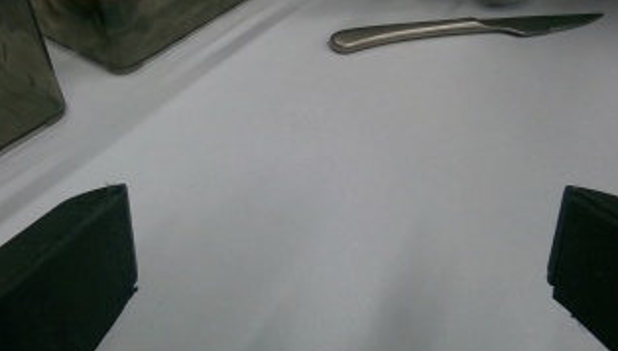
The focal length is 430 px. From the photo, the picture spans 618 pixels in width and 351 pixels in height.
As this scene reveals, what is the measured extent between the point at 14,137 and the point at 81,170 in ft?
0.110

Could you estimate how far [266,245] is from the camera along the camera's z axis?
0.533ft

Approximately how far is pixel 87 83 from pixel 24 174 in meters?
0.063

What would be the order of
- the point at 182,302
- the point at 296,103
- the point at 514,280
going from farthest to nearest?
the point at 296,103 → the point at 514,280 → the point at 182,302

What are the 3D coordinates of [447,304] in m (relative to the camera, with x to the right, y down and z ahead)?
(0.050, 0.046, 0.154)

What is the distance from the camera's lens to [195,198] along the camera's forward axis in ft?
0.569

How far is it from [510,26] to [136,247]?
0.277 metres

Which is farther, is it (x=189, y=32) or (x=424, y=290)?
(x=189, y=32)

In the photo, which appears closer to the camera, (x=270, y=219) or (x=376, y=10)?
(x=270, y=219)

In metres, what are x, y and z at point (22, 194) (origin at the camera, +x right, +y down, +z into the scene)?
(-0.113, 0.007, 0.165)

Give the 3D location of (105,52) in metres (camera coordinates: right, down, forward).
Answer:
(-0.103, -0.062, 0.213)

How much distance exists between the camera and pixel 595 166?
21.3 centimetres

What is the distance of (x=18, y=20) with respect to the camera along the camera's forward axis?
0.159 meters

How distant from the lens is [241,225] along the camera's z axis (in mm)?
167

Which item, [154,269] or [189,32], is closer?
[154,269]

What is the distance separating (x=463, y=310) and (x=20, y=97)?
0.633ft

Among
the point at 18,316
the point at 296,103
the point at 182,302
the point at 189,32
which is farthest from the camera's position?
the point at 189,32

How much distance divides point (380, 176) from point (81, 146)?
133 mm

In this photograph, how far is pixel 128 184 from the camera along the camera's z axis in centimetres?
17.4

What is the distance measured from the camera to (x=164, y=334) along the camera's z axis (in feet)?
0.447

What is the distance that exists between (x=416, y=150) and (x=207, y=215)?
103 mm

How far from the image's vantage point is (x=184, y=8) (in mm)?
235

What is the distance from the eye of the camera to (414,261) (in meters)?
0.165
